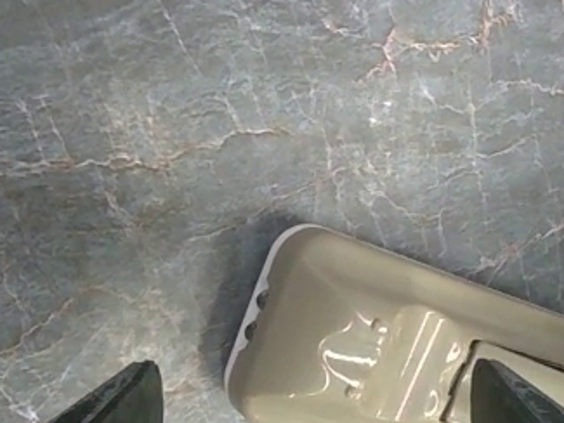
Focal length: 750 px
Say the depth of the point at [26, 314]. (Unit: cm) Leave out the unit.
15.8
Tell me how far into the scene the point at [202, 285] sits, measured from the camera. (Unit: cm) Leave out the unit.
17.6
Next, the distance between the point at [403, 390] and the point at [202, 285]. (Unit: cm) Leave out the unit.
5.7
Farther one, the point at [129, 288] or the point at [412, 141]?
point at [412, 141]
